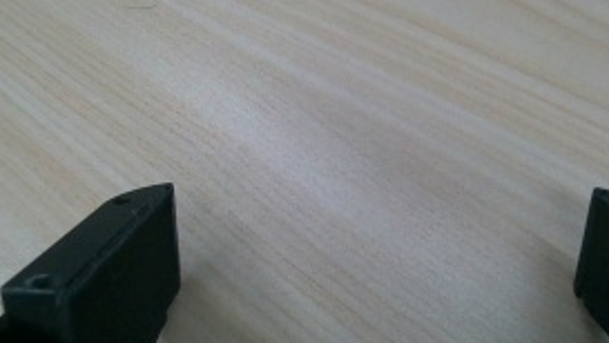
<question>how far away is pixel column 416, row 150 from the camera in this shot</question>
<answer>117 mm</answer>
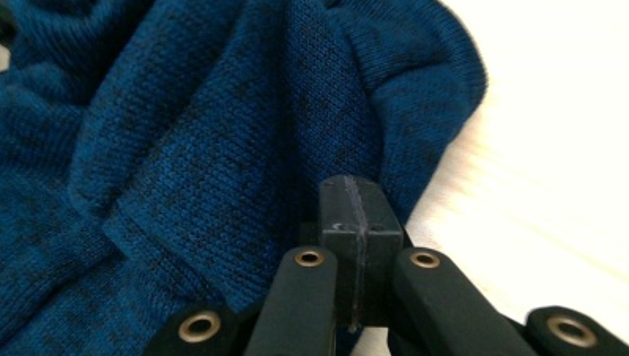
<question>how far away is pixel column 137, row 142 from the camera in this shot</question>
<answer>90 mm</answer>
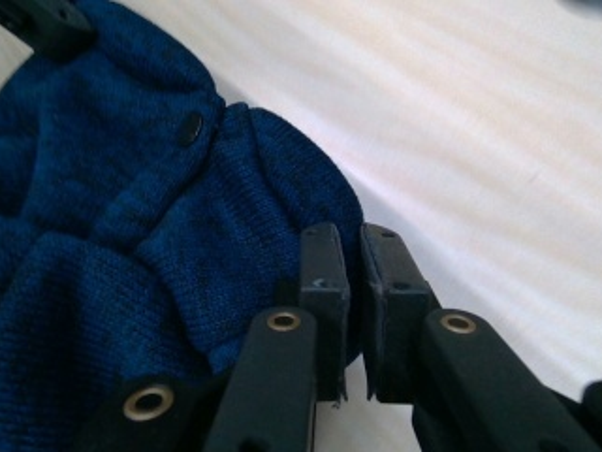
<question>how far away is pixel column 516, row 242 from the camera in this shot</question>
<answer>149 mm</answer>
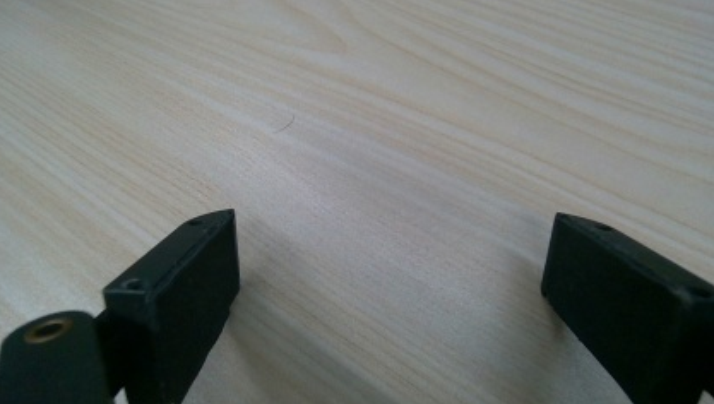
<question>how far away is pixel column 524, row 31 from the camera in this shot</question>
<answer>154 mm</answer>
